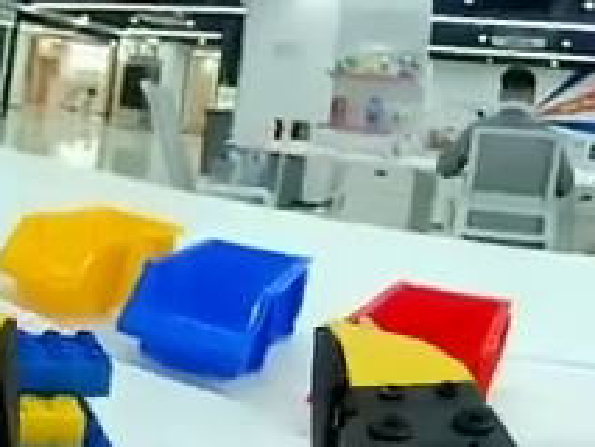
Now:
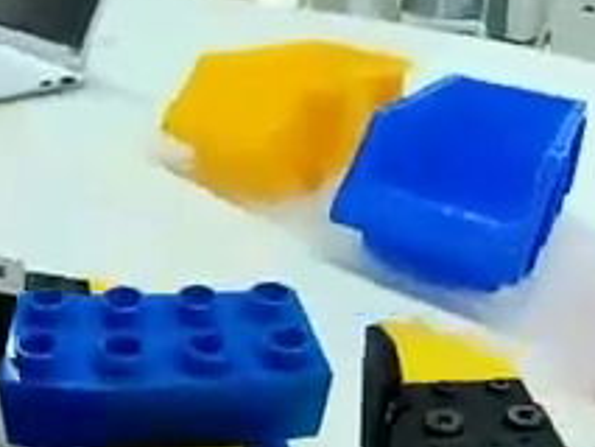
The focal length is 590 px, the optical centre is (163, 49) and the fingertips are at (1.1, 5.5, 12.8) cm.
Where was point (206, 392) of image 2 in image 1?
[62, 369]
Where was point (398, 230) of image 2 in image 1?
[164, 337]
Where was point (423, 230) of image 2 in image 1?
[181, 337]
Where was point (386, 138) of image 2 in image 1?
[158, 277]
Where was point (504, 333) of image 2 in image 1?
[243, 404]
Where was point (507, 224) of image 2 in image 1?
[239, 335]
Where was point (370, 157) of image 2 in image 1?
[145, 290]
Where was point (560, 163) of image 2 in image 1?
[272, 298]
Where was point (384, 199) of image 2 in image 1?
[154, 317]
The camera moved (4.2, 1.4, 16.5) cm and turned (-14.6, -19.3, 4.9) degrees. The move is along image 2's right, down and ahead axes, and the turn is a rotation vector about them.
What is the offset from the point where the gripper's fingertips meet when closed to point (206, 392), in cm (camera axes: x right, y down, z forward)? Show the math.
Match in image 1: (62, 369)
Lens distortion: too large to triangulate
Depth ≈ 9.3 cm
Right of the camera ≈ 0.8 cm
Down from the camera ≈ 6.2 cm
Offset = (right, down, depth) - fingertips = (0.8, 6.2, 9.3) - (1.1, 5.5, 12.8) = (-0.3, 0.7, -3.5) cm
Between the fingers? maybe
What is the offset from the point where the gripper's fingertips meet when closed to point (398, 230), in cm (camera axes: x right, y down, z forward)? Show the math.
Match in image 1: (164, 337)
Lens distortion: too large to triangulate
Depth ≈ 28.3 cm
Right of the camera ≈ 12.4 cm
Down from the camera ≈ 9.5 cm
Offset = (right, down, depth) - fingertips = (12.4, 9.5, 28.3) - (1.1, 5.5, 12.8) = (11.3, 4.0, 15.5) cm
Between the fingers? no
